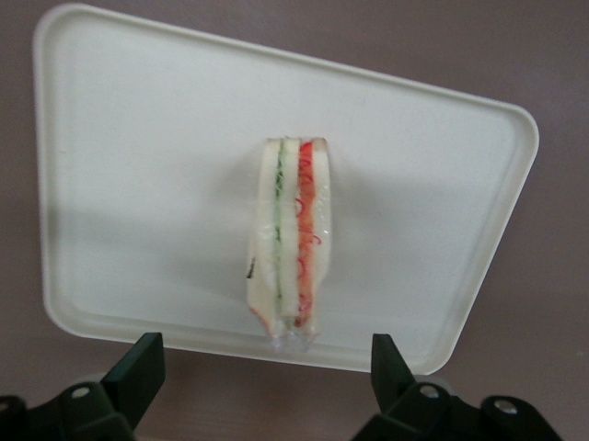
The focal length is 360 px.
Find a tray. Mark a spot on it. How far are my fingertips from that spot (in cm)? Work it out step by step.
Where the fingertips would meet: at (270, 339), depth ≈ 16.3 cm
Tray: at (137, 138), depth ≈ 27.1 cm
Ahead = object depth − fingertip depth = 27.1 − 16.3 = 10.8 cm
Right of the fingertips ≈ -11.0 cm
Down from the fingertips ≈ -11.9 cm
Straight-line distance = √(ahead² + right² + down²) = √(10.8² + (-11.0)² + (-11.9)²) = 19.5 cm
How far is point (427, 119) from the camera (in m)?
0.278
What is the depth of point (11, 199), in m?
0.284
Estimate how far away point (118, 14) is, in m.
0.240
